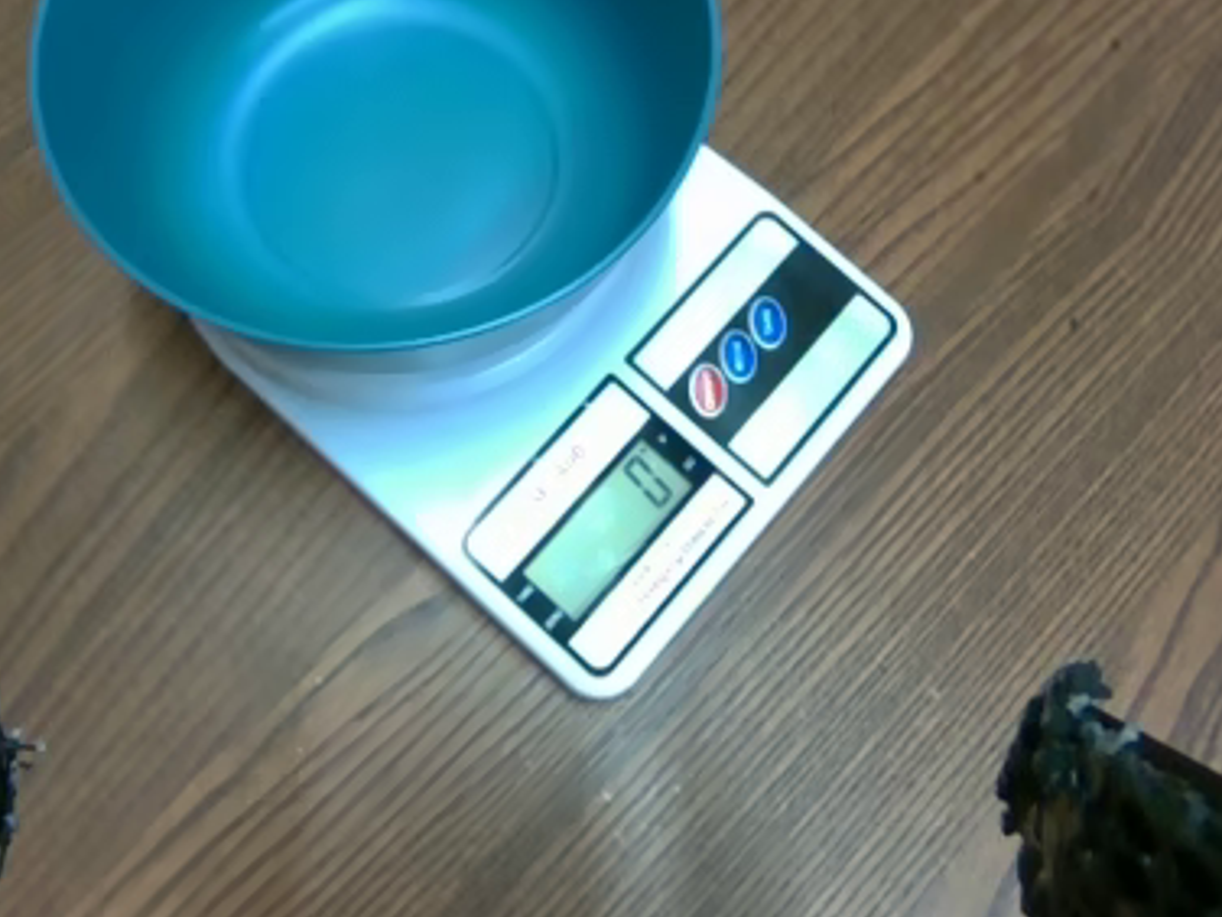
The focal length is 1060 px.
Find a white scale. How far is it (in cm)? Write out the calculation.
Position in the image: (589, 447)
Endpoints: (397, 525), (729, 164)
Span in the image = sqrt((729 - 397)^2 + (525 - 164)^2) = 490 px
Real span ≈ 15.2 cm
Depth = focal length * real span / span in the image = 1060 * 15.2 / 490 = 32.9 cm
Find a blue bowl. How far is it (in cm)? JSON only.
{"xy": [378, 47], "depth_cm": 32.5}
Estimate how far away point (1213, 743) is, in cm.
29.8
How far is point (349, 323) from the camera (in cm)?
29.6
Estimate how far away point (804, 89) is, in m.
0.368
